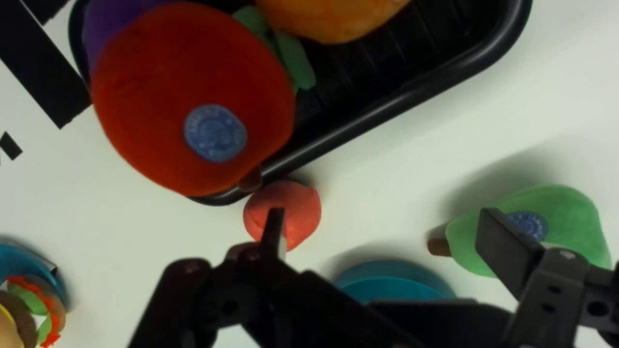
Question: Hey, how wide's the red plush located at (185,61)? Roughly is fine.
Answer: 3 inches

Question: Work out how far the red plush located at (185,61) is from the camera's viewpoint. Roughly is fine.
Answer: 5 inches

